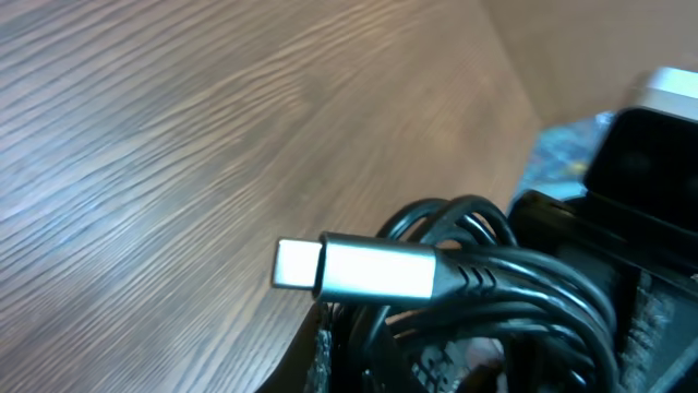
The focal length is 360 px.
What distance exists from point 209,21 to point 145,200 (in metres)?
0.185

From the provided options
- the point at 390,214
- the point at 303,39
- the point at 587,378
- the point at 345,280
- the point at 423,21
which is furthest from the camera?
the point at 423,21

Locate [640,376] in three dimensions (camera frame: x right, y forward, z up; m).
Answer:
(0.092, 0.111, -0.057)

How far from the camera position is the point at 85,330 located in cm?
24.3

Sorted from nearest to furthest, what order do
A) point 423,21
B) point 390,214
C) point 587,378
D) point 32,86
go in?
point 587,378 → point 32,86 → point 390,214 → point 423,21

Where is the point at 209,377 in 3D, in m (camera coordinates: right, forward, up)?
(-0.115, 0.288, -0.147)

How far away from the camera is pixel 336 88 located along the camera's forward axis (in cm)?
43.2

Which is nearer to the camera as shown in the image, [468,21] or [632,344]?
[632,344]

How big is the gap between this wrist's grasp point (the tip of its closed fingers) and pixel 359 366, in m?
0.025

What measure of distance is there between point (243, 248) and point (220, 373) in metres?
0.106

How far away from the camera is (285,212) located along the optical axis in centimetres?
35.8

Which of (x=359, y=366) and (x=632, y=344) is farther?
(x=632, y=344)

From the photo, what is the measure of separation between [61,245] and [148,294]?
6.7cm

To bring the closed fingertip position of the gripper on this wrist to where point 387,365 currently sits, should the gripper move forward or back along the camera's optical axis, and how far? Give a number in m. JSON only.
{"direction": "back", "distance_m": 0.033}

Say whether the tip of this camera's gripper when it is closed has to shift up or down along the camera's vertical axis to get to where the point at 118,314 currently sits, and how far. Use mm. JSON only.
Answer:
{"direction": "down", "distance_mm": 52}

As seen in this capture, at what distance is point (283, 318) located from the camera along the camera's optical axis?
33.7cm

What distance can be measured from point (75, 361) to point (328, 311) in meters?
0.250

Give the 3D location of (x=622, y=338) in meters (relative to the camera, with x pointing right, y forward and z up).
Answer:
(0.092, 0.118, -0.048)

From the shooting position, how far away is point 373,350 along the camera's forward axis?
0.226 feet

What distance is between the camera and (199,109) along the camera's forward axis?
319 millimetres

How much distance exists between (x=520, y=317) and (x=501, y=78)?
2.453 feet

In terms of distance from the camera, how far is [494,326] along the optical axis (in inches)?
3.48

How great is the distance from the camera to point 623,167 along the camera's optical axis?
0.126m

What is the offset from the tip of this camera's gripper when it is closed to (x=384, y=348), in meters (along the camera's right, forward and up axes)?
(0.008, -0.027, 0.004)

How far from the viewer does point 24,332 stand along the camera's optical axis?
22.4cm

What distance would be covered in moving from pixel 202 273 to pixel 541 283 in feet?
0.901

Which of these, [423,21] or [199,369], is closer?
[199,369]
